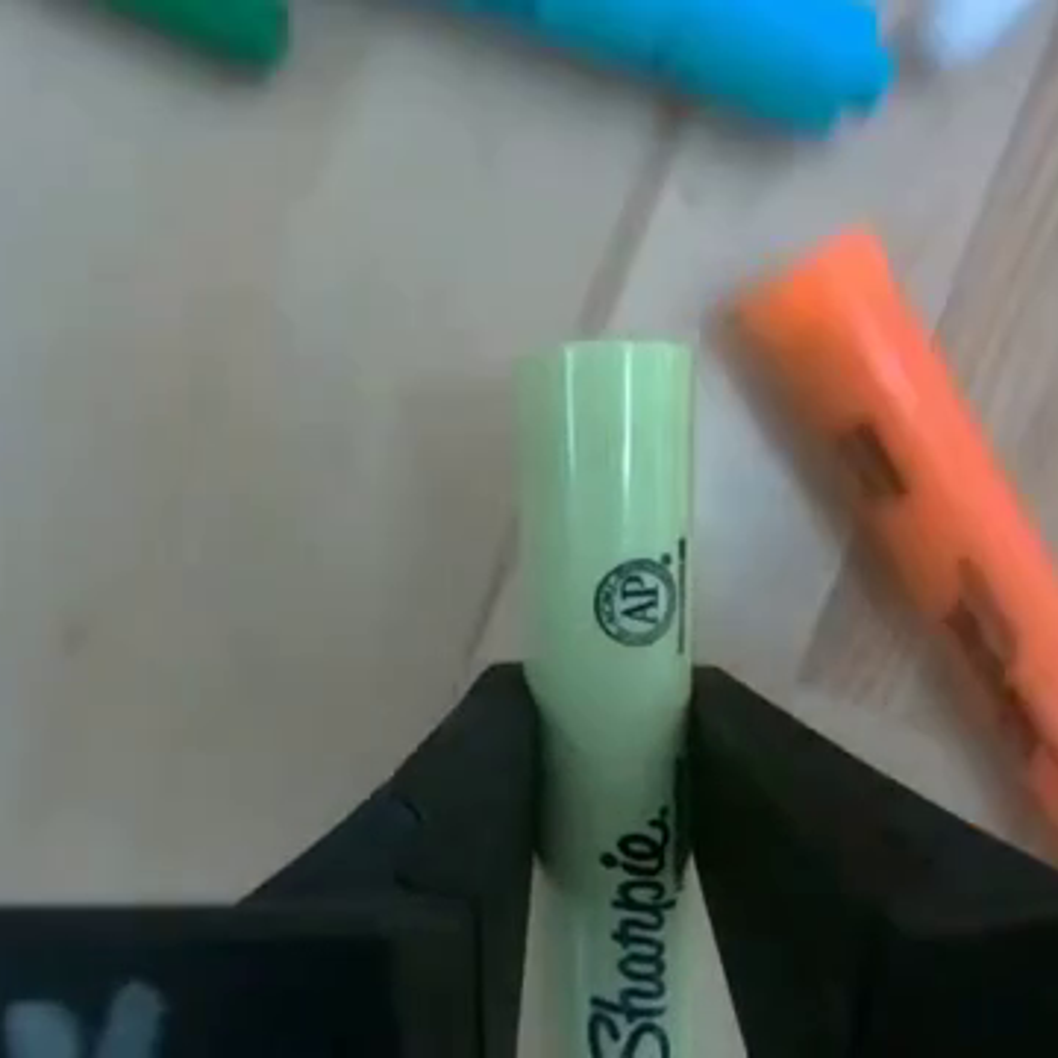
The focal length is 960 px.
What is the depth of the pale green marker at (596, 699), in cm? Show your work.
Physical size ≈ 1.4 cm
Edges: (539, 699), (686, 699)
Size in pixels = 686 − 539 = 147 px
Depth = focal length × physical size ÷ size in pixels = 960 × 1.4 ÷ 147 = 9.1 cm
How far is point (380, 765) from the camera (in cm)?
12.9
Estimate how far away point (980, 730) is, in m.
0.138
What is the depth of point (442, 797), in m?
0.073
